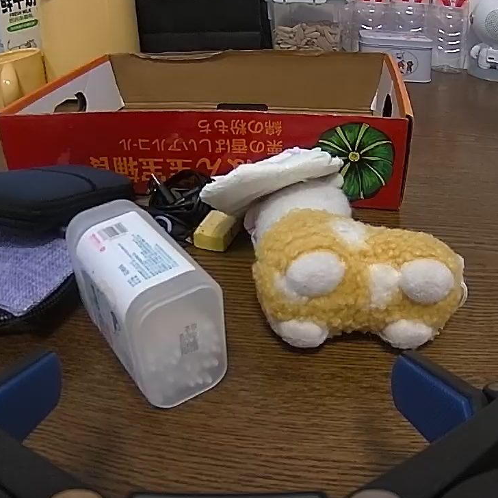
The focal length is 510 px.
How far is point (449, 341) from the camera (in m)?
0.241
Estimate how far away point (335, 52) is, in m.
0.522
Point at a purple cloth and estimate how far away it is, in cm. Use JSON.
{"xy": [5, 269], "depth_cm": 26.1}
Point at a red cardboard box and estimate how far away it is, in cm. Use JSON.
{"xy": [141, 118], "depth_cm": 36.0}
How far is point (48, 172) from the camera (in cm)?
31.4
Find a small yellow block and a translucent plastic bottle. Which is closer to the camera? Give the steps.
Small yellow block: pixel (213, 235), depth ≈ 32.0 cm
Translucent plastic bottle: pixel (156, 306), depth ≈ 18.8 cm
Depths: 18.8 < 32.0
Closer: translucent plastic bottle
